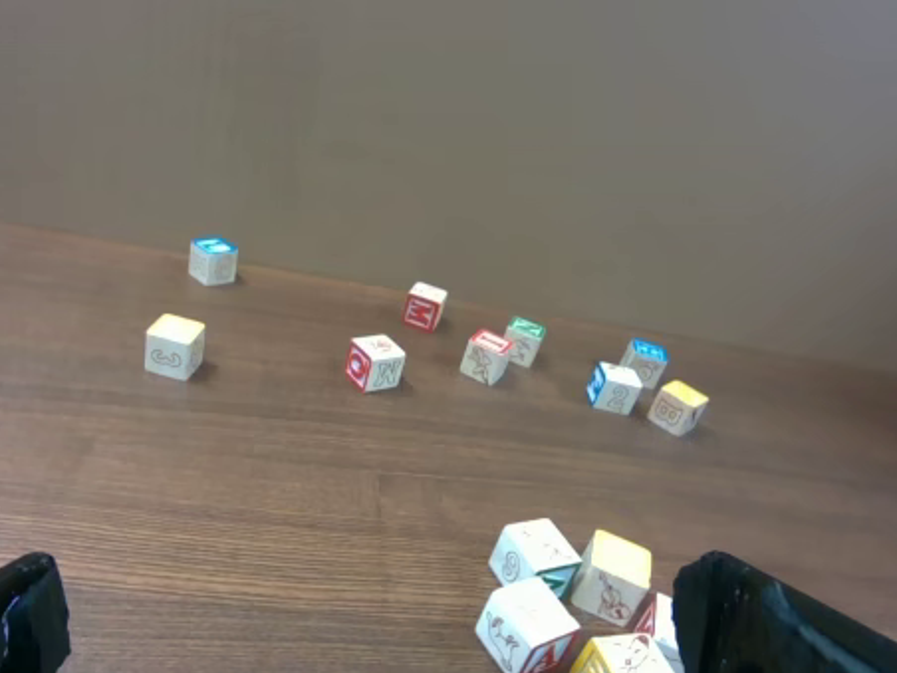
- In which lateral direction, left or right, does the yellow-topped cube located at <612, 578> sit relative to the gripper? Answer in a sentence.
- That's right.
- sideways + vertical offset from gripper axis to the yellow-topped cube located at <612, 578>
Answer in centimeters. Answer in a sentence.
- You'd move 11.3 cm to the right and 16.5 cm down.
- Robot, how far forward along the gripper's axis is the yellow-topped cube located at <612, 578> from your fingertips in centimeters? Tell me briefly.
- 16.6 cm more.
